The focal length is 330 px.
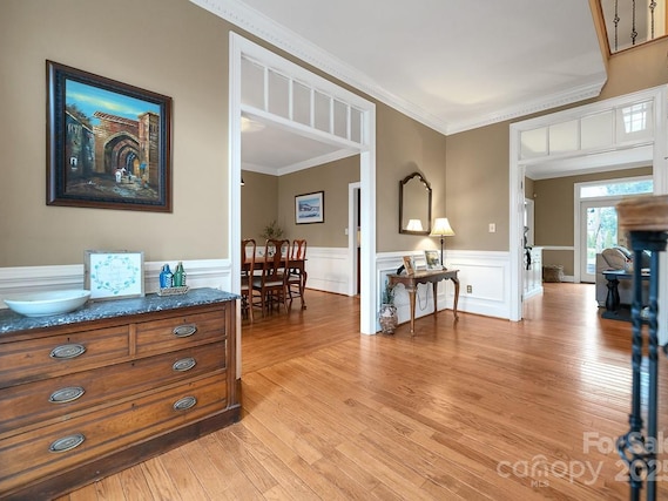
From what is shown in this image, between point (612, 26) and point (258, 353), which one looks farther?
point (612, 26)

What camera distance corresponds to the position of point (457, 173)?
472 cm

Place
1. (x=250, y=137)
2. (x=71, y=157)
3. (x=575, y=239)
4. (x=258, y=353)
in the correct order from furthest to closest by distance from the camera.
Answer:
(x=575, y=239)
(x=250, y=137)
(x=258, y=353)
(x=71, y=157)

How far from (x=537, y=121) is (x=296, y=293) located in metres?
4.43

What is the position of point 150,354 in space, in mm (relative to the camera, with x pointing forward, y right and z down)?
(1579, -899, 513)

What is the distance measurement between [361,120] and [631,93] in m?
2.82

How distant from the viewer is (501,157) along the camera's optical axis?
14.0ft

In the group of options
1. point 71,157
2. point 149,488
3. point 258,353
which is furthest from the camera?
point 258,353

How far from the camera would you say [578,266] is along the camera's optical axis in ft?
26.4

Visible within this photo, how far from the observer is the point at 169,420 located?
1.64m

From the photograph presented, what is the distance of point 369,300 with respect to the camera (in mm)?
3609

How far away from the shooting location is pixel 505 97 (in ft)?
12.9

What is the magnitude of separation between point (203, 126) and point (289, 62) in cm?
104

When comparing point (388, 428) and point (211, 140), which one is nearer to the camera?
point (388, 428)

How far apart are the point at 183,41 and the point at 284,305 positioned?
11.6 feet

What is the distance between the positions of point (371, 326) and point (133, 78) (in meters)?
2.99

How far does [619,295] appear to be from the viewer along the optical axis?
4.72m

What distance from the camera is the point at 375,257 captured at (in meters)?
3.62

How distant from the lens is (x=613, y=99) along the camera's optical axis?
3.56 metres

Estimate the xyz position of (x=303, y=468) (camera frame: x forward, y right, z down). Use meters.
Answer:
(1.53, -0.14, 1.03)

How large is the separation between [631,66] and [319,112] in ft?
10.9

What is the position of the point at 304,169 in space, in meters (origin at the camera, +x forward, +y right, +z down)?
(6.78, -0.62, -1.69)

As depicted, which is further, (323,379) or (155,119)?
(323,379)
